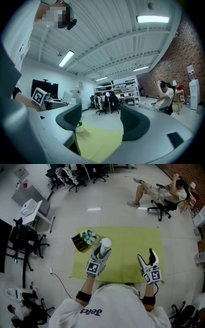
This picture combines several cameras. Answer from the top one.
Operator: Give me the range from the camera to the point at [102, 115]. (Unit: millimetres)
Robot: 2236 millimetres
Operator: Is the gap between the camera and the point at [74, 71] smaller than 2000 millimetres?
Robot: no
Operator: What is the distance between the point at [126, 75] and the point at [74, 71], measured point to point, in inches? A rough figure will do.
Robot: 169 inches
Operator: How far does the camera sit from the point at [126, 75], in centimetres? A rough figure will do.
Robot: 406 centimetres
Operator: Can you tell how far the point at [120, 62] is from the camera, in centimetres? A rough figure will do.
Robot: 261 centimetres
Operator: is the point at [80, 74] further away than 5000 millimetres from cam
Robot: no
